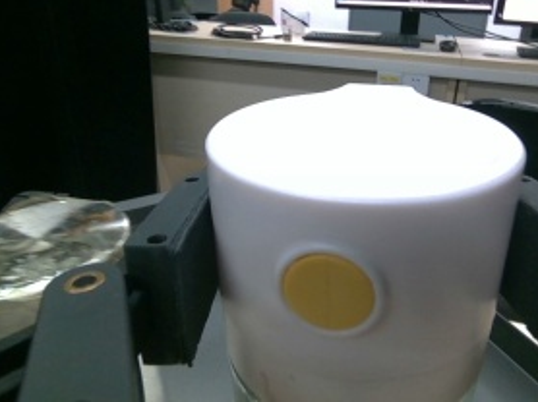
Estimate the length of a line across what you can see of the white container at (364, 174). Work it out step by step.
Physical size ≈ 5.2 cm
Edges: (217, 243), (506, 243)
Size in pixels = 506 - 217 = 289 px
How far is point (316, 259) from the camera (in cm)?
6.4
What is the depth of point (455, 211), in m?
0.063
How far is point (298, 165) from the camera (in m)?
0.069
